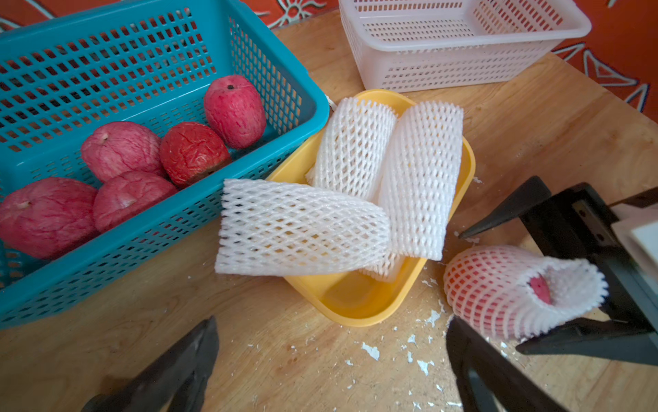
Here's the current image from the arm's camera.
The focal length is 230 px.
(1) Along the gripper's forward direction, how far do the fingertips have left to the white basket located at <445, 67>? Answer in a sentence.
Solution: Only counting the approach direction, the white basket located at <445, 67> is forward of the fingertip plane by 13.0 inches.
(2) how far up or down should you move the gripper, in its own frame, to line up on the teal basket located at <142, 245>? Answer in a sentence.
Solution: For the arm to point straight at the teal basket located at <142, 245>, its up/down shift in the end effector's frame is 1.6 inches down.
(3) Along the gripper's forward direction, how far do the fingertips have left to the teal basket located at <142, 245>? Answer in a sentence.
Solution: Only counting the approach direction, the teal basket located at <142, 245> is forward of the fingertip plane by 4.1 inches.
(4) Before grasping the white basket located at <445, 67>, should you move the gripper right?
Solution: yes
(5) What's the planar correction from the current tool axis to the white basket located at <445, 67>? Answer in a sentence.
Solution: The alignment correction needed for the white basket located at <445, 67> in the gripper frame is 6.7 inches to the right and 3.8 inches up.
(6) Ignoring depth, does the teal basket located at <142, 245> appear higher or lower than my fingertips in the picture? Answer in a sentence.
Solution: In the picture, the teal basket located at <142, 245> appears higher than the fingertips.
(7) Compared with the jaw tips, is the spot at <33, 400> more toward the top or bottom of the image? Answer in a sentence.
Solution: The spot at <33, 400> is closer to the bottom edge than the jaw tips.
